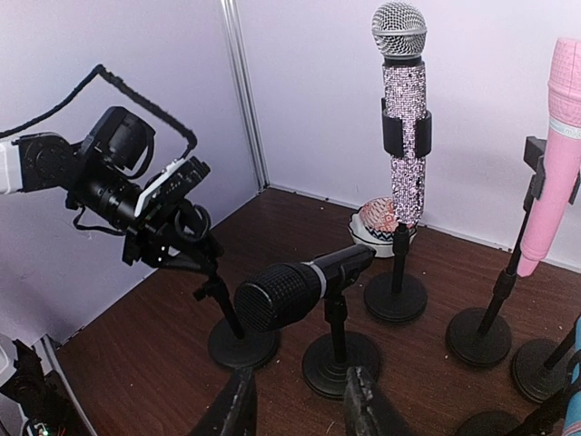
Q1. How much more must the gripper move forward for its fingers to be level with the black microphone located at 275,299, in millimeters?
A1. Estimated 87 mm.

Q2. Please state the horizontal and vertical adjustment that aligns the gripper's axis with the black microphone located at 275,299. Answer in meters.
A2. Shift 0.014 m to the left and 0.034 m down.

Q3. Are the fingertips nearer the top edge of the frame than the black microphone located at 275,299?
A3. No.

